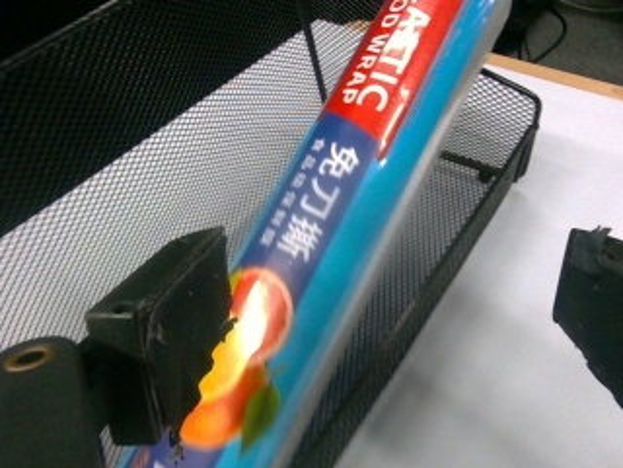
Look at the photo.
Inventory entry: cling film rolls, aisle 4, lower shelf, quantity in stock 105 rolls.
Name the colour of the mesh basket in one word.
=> Black
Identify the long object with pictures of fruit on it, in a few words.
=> A roll of plastic food wrap
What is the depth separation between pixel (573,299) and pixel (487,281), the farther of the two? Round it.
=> about 6 inches
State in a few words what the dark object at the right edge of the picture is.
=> A black gripper finger
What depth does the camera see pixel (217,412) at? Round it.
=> about 6 inches
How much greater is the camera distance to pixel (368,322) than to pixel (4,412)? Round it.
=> about 8 inches
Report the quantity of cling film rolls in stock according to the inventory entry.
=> There are 105 rolls of cling film in stock.
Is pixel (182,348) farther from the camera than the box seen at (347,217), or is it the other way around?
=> the box seen at (347,217)
